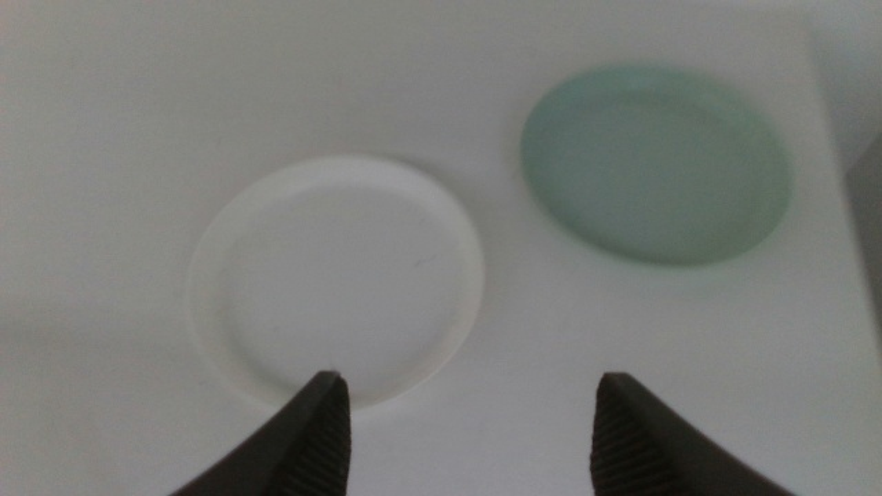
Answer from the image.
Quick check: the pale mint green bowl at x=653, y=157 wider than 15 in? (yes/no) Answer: No
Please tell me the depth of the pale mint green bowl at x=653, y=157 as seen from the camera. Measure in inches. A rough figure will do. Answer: The camera is 18 in from the pale mint green bowl at x=653, y=157.
